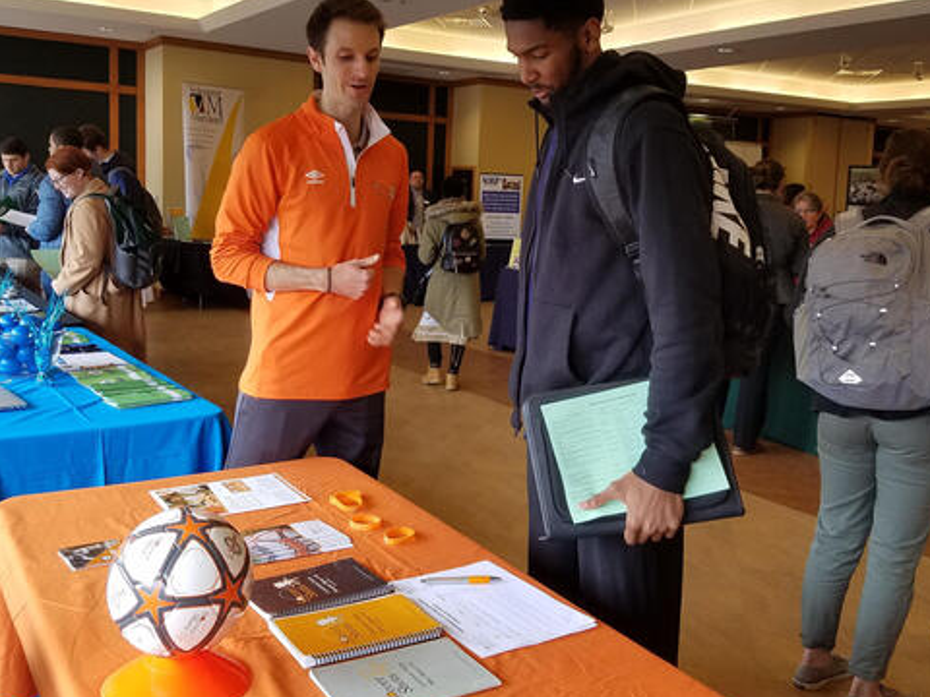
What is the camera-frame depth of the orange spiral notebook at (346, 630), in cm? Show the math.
Opposite edges: (281, 645), (430, 614)
Real size across the line of sight ≈ 18.4 cm
Size in pixels = √((430 − 281)² + (645 − 614)²) = 152 px
Focal length ≈ 830 px
Depth = focal length × real size / size in pixels = 830 × 18.4 / 152 = 100.5 cm
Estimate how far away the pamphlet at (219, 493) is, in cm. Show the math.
Opposite edges: (161, 506), (295, 487)
Real size across the line of sight ≈ 24.0 cm
Size in pixels = √((295 − 161)² + (506 − 487)²) = 135 px
Depth = focal length × real size / size in pixels = 830 × 24.0 / 135 = 147.6 cm
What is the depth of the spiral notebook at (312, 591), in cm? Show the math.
Opposite edges: (250, 603), (378, 575)
Real size across the line of sight ≈ 17.5 cm
Size in pixels = √((378 − 250)² + (603 − 575)²) = 131 px
Depth = focal length × real size / size in pixels = 830 × 17.5 / 131 = 110.9 cm
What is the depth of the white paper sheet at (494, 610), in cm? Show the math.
Opposite edges: (393, 584), (596, 624)
Real size across the line of sight ≈ 26.9 cm
Size in pixels = √((596 − 393)² + (624 − 584)²) = 207 px
Depth = focal length × real size / size in pixels = 830 × 26.9 / 207 = 107.9 cm
